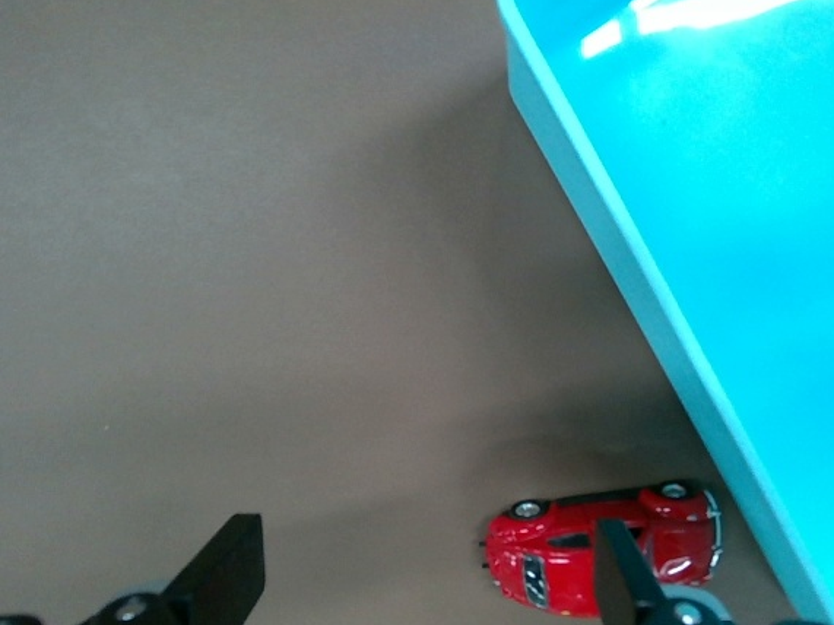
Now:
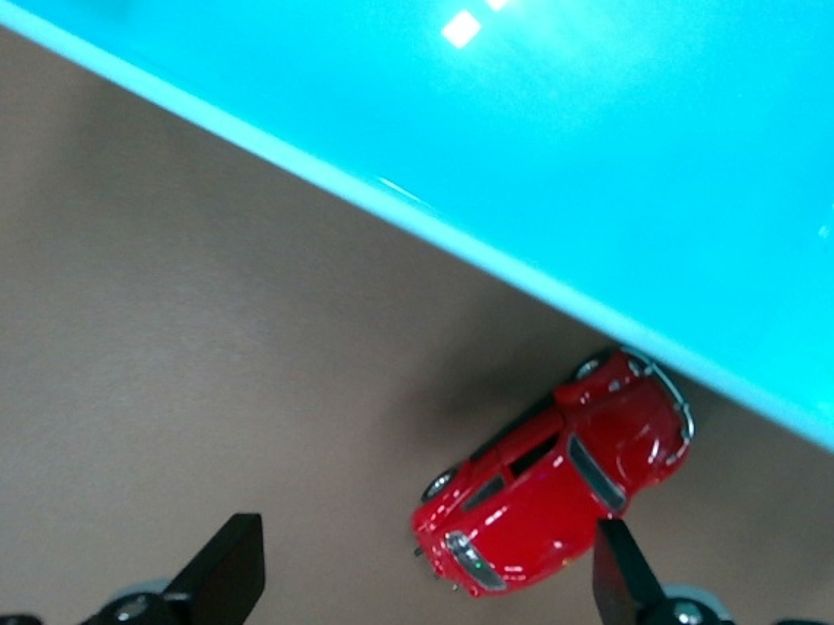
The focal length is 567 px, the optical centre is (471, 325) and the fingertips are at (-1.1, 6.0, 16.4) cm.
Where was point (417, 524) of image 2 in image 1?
[496, 529]
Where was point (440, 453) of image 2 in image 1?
[536, 486]
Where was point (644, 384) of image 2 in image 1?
[709, 526]
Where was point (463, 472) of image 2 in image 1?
[552, 512]
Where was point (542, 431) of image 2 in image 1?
[624, 518]
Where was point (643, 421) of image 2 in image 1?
[694, 552]
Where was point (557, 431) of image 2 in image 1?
[639, 526]
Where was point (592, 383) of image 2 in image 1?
[675, 503]
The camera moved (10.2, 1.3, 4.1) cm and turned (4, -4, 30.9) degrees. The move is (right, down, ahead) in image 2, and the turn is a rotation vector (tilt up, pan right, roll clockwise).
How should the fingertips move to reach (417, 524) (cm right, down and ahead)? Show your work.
Match in image 1: (496, 529)
Lens distortion: small
With the camera's turn undone = (496, 529) rotated by (-4, 4, -30.9) degrees = (651, 521)
Parallax in x = 651 - 417 = 234 px
Pixels from centre = 651 - 471 = 180 px
Depth = (focal length · move right - pixels from centre · move ahead) / parallax = (567 · 10.2 - 180 · 4.1) / 234 = (5783.4 - 738) / 234 = 5045.4 / 234 = 21.6 cm
Right of the camera = (x - centre x) · depth / focal length = (417 - 471) · 21.6 / 567 = -2.1 cm
Down from the camera = (y - centre y) · depth / focal length = (524 - 325) · 21.6 / 567 = 7.6 cm
From the fingertips = (right, down, depth) - fingertips = (-2.1, 7.6, 21.6) - (-1.1, 6.0, 16.4) = (-1.0, 1.6, 5.2) cm
If I closed now, would that point be between the fingertips? no
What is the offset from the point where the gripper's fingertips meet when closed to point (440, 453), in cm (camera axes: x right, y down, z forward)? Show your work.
Match in image 1: (536, 486)
Lens distortion: small
With the camera's turn undone = (536, 486) rotated by (-4, 4, -30.9) degrees = (663, 461)
Parallax in x = 663 - 440 = 223 px
Pixels from centre = 663 - 471 = 192 px
Depth = (focal length · move right - pixels from centre · move ahead) / parallax = (567 · 10.2 - 192 · 4.1) / 223 = (5783.4 - 787.2) / 223 = 4996.2 / 223 = 22.4 cm
Right of the camera = (x - centre x) · depth / focal length = (440 - 471) · 22.4 / 567 = -1.2 cm
Down from the camera = (y - centre y) · depth / focal length = (453 - 325) · 22.4 / 567 = 5.1 cm
From the fingertips = (right, down, depth) - fingertips = (-1.2, 5.1, 22.4) - (-1.1, 6.0, 16.4) = (-0.1, -0.9, 6.0) cm
If I closed now, would that point be between the fingertips? no
